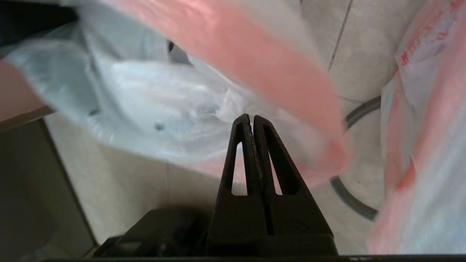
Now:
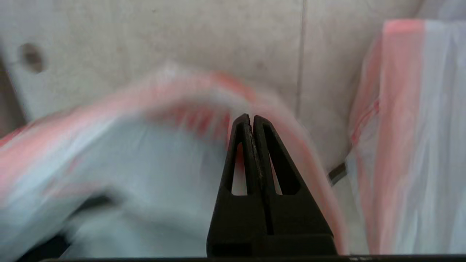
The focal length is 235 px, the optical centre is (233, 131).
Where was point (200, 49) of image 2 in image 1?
out of view
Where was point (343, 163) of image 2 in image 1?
[376, 97]
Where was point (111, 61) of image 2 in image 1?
out of view
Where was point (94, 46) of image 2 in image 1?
out of view
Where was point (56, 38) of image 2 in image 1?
out of view
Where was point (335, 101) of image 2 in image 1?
[387, 22]
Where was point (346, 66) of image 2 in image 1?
out of view
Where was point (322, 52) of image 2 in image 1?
out of view
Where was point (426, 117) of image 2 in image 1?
out of view
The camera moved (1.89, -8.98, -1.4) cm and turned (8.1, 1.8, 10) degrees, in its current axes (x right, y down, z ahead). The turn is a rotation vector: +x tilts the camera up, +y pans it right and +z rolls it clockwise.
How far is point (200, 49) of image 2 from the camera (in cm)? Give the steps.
In image 1: out of view, so can't triangulate
Depth by eye ≈ 35.3 cm
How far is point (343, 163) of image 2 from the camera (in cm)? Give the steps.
In image 1: (376, 97)
Lens distortion: small
With the camera's turn undone = (376, 97) rotated by (-8.1, -1.8, -10) degrees = (359, 108)
Parallax in y = 108 - 163 = -55 px
Pixels from centre = 108 - 131 = -23 px
Depth = (focal length * move down - pixels from centre * move ahead) / parallax = (235 * (-8.98) - (-23) * (-1.4)) / (-55) = (-2110.3 - 32.2) / (-55) = -2142.5 / (-55) = 39.0 cm
